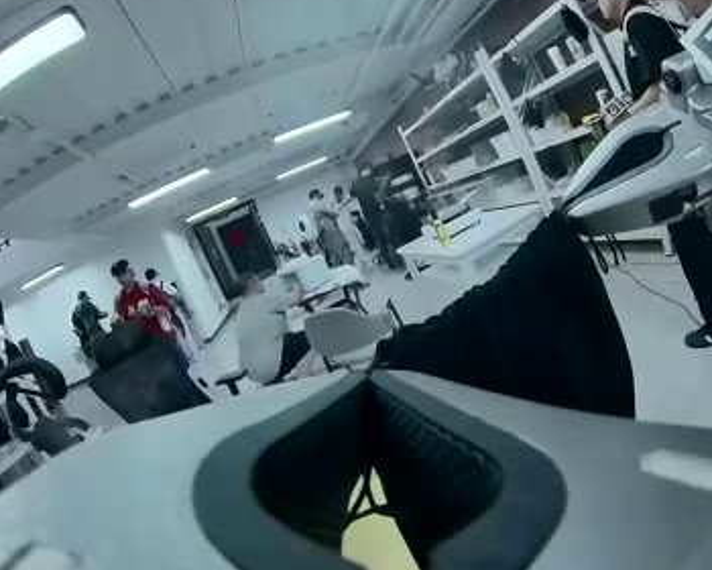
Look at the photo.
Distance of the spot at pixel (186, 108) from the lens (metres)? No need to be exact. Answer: 2.40
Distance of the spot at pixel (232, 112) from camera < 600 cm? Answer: yes
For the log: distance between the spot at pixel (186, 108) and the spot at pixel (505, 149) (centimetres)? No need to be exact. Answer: 311
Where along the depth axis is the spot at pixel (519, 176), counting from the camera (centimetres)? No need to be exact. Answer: 287
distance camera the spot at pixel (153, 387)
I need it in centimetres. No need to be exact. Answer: 151
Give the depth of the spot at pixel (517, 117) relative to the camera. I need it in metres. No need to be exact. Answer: 2.20
